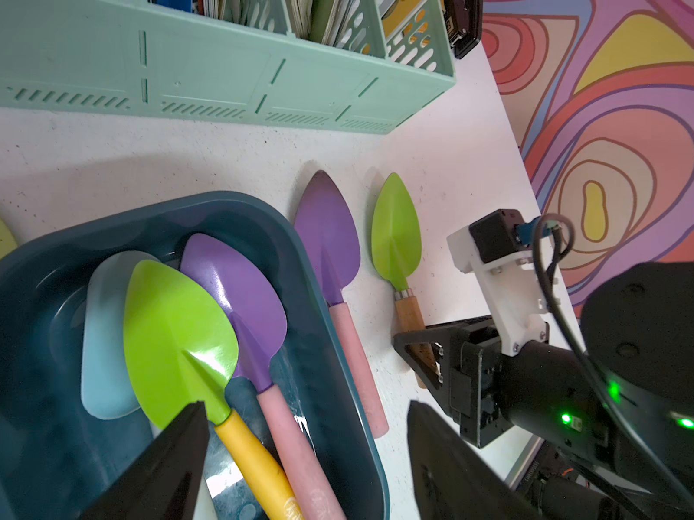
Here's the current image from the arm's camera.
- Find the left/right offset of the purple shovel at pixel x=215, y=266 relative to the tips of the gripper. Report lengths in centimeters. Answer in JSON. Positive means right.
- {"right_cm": -6.4}
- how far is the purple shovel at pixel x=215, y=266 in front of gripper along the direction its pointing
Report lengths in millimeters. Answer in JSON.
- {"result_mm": 122}
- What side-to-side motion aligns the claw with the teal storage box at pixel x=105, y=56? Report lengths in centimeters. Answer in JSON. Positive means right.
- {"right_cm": -10.9}
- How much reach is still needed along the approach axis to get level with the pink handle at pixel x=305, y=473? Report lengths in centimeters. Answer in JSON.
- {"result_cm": 5.9}
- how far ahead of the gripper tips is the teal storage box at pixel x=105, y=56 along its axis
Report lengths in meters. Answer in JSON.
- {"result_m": 0.126}
